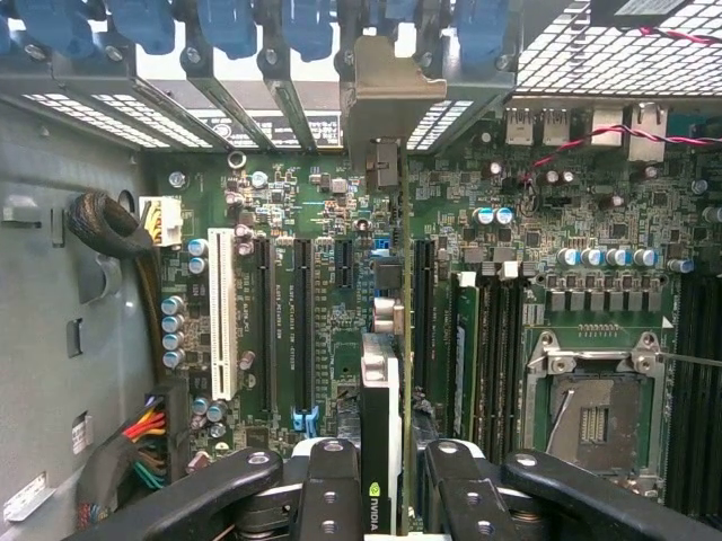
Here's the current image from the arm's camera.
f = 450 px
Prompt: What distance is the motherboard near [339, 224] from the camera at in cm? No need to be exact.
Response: 23 centimeters

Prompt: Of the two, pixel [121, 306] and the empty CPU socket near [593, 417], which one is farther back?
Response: The empty CPU socket near [593, 417]

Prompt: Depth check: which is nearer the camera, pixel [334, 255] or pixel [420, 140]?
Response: Pixel [420, 140]

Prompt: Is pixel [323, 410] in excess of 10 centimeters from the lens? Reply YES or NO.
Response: YES

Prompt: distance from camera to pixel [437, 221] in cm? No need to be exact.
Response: 23 centimeters

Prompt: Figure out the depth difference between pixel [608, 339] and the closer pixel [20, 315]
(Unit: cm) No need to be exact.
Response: 9 centimeters

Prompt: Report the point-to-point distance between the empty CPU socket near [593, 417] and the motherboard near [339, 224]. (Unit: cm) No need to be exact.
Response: 17 centimeters

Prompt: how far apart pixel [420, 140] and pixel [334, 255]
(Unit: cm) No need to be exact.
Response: 7 centimeters

